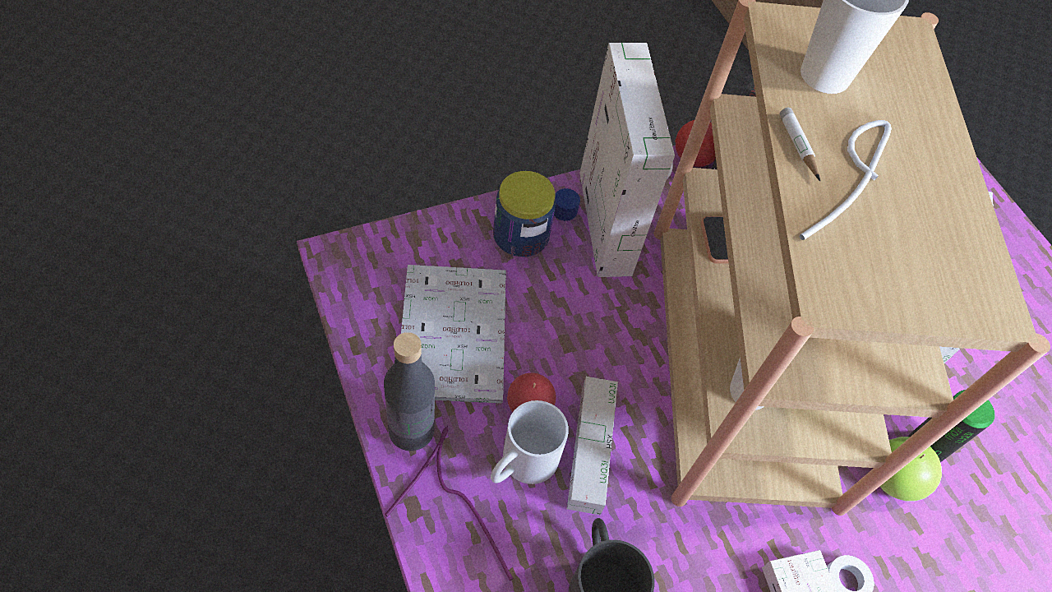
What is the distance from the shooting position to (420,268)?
1.264m

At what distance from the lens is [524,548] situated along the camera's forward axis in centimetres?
107.0

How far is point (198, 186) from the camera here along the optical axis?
2114 mm

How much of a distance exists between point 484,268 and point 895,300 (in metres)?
0.649

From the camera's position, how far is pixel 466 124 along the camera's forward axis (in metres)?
2.304

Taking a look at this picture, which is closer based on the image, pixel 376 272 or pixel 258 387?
pixel 376 272

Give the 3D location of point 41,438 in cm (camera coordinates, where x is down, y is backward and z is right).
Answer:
(28.7, -174.2, -97.6)

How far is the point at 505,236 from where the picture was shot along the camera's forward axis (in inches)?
50.02

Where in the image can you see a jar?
[523,213]

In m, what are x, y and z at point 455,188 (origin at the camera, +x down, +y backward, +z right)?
(-0.271, -2.184, -0.177)

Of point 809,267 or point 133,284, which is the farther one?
point 133,284

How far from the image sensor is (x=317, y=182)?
2.155 metres

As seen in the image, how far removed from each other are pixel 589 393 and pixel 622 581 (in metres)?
0.241

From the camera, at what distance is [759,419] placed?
1.016m

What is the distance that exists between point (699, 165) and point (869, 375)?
23.49 inches

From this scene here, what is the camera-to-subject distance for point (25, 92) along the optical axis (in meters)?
2.222

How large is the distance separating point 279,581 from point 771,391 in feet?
3.728

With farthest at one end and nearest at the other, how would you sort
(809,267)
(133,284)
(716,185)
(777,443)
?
(133,284) > (716,185) > (777,443) > (809,267)
